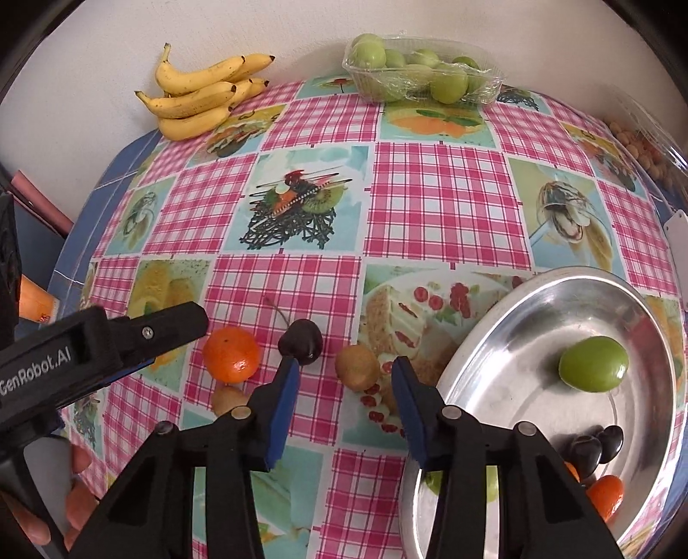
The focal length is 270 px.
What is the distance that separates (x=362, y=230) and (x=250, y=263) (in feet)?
0.293

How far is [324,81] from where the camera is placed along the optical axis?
29.5cm

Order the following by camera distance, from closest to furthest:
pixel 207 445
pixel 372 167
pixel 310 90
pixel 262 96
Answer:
pixel 207 445 → pixel 372 167 → pixel 310 90 → pixel 262 96

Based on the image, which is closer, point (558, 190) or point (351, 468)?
point (351, 468)

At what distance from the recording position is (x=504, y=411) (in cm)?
12.6

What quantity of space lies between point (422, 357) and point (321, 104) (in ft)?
1.029

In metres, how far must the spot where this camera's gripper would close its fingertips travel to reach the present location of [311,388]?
0.039

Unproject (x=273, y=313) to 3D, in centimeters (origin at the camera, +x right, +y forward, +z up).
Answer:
(-4.8, 17.7, -1.2)

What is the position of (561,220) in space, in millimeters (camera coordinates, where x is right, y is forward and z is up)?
(183, 158, 63)

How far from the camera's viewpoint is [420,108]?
0.230 metres

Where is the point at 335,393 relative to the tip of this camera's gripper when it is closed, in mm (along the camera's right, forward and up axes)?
(-6, 23, -22)

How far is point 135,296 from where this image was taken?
0.215 metres

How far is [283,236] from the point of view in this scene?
199mm

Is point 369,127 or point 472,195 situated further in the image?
point 369,127

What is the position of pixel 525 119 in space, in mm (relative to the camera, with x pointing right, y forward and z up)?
(221, 207, 213)

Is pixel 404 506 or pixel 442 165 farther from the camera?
pixel 442 165

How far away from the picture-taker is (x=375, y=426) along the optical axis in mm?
140

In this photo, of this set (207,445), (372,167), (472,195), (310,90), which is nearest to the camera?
(207,445)

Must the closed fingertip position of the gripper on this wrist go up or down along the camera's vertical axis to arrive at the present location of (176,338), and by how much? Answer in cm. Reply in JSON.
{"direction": "up", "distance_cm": 1.7}

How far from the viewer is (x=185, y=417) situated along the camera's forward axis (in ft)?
0.528

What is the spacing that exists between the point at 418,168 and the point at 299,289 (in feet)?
0.459

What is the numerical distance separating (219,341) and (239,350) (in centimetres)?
1.5

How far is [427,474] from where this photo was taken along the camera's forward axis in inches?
3.95

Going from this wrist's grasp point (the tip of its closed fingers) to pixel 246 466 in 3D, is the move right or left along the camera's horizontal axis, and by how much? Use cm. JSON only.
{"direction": "left", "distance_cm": 2.9}

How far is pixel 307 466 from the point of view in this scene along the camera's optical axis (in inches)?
5.40

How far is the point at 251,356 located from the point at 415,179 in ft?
0.588

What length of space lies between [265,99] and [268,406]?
1.358ft
